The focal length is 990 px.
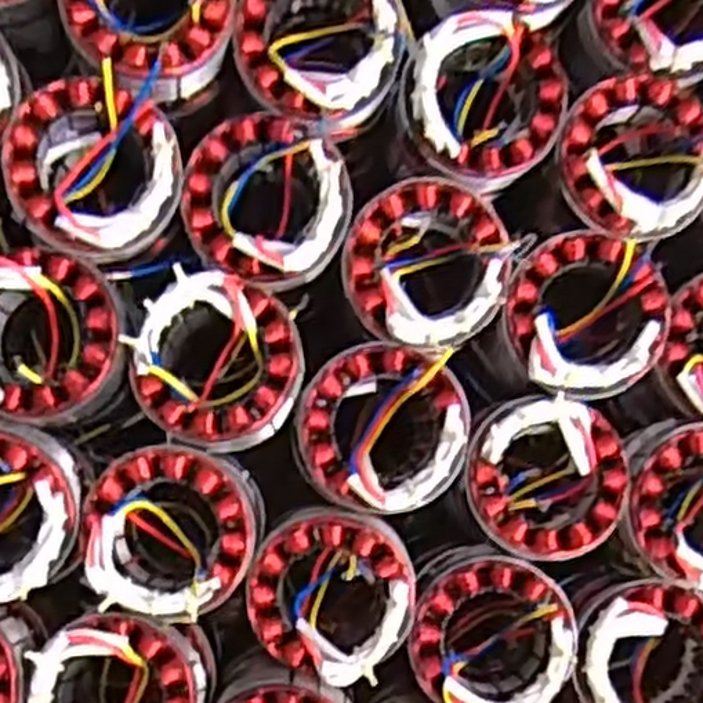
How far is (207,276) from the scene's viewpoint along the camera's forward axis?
0.512m

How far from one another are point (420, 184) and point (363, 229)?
0.038 m

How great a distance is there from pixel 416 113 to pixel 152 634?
0.301 m

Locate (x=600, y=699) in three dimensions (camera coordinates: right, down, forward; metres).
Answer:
(0.131, 0.182, 0.504)

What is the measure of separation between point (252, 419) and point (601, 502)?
0.626 feet

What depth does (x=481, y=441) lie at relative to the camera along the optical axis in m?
0.524

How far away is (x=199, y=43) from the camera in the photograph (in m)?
0.533

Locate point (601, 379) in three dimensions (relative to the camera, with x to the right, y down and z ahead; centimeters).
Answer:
(13.0, 1.6, 52.7)

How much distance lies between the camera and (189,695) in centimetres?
47.5

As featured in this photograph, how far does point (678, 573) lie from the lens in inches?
20.62

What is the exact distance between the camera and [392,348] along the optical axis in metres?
0.520

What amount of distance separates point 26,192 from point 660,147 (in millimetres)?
348

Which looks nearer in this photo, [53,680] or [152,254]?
[53,680]

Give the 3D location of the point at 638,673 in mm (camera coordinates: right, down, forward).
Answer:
(163, 182, 547)

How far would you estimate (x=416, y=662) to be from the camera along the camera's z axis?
506mm

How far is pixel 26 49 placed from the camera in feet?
1.978

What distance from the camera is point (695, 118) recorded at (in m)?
0.563

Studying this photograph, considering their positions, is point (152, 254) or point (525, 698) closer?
point (525, 698)

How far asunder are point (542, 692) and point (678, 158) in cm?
29.8

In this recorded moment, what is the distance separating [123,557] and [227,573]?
0.057 metres
